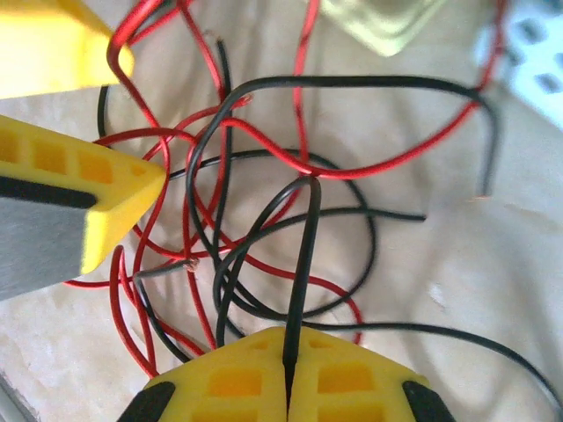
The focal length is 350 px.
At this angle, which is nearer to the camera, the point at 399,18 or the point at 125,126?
the point at 399,18

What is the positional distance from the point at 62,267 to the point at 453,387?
0.147 meters

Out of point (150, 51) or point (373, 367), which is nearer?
point (373, 367)

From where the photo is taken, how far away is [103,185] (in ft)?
0.312

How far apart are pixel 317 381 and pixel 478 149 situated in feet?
0.382

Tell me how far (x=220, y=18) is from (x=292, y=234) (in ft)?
0.369

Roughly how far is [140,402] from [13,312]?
0.195 metres

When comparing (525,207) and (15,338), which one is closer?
(525,207)

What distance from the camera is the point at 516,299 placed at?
0.131 m

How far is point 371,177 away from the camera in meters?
0.147

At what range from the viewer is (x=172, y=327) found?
17.1cm

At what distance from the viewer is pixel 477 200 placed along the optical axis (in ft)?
0.447

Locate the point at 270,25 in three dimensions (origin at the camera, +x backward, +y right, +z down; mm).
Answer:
(-162, -5, -90)

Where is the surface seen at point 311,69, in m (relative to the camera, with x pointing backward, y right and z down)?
(-0.156, 0.014, -0.066)

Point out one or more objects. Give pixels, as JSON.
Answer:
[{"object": "black cable", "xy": [303, 255]}]

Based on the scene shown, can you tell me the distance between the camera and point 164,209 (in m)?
0.175

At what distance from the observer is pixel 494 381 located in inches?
5.21

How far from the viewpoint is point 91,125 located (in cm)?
18.9
